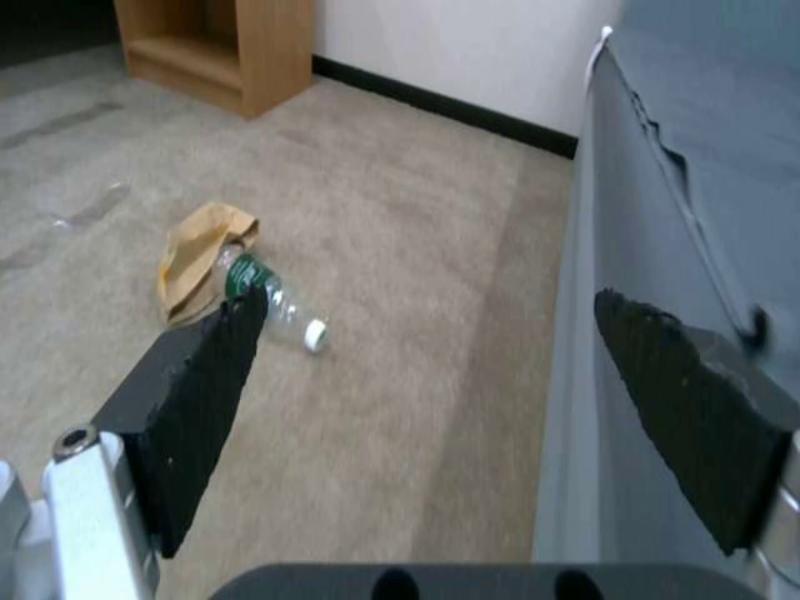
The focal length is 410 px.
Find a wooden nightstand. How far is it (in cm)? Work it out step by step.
Location: (225, 42)
Edges: (125, 59), (312, 59)
Apparent size = 312 - 125 = 187 px
Actual size ≈ 50.6 cm
Depth = focal length × actual size / apparent size = 410 × 50.6 / 187 = 110.9 cm
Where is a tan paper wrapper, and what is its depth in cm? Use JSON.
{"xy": [196, 259], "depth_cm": 58.7}
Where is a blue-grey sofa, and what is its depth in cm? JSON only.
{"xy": [667, 207], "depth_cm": 26.2}
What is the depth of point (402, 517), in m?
0.440
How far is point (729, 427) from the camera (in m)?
0.078
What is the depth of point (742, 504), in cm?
7.6
